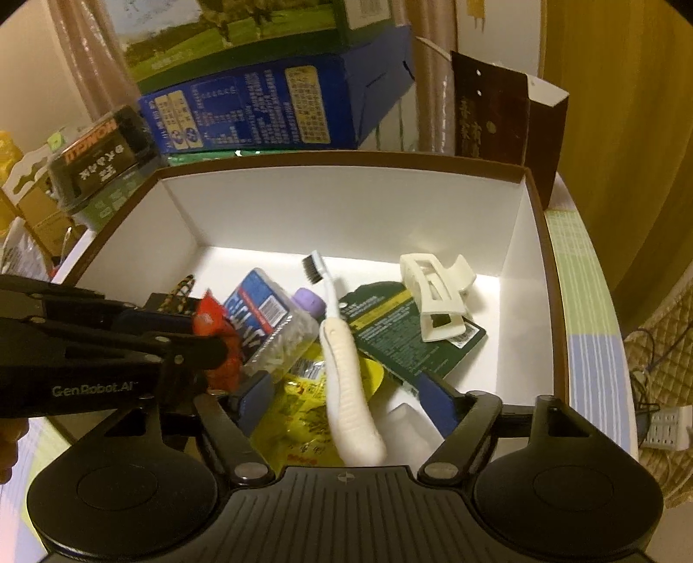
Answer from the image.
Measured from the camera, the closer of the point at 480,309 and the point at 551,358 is the point at 551,358.
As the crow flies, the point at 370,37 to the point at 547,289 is 25 cm.
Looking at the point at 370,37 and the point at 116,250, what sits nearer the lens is the point at 370,37.
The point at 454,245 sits 26 cm from the camera.
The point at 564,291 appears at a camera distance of 26 cm.
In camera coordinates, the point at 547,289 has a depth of 14 cm.
